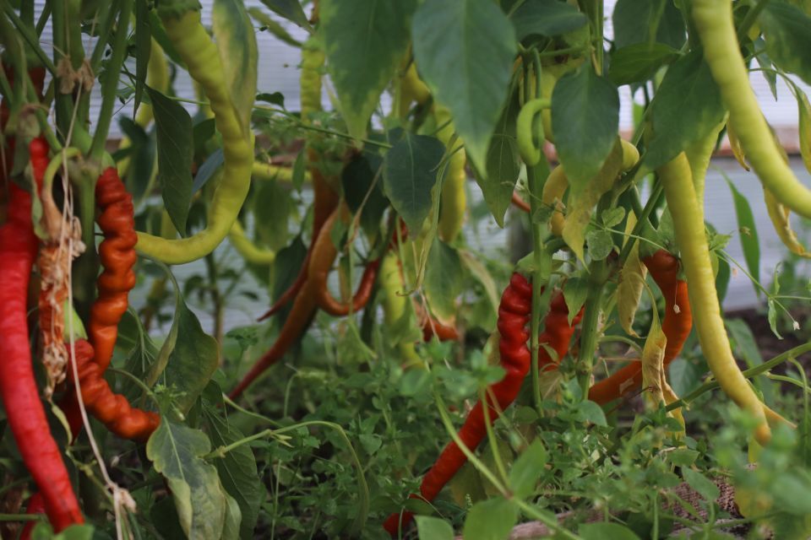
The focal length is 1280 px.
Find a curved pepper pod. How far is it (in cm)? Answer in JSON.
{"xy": [113, 263], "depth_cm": 75.3}
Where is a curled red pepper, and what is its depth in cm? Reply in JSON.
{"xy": [500, 389], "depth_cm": 89.5}
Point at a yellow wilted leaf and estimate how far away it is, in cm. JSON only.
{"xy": [657, 370], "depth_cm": 87.5}
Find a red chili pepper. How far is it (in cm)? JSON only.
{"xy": [108, 319], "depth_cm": 76.4}
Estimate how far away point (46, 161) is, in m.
0.734
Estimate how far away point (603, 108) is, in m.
0.735
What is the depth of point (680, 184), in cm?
80.1
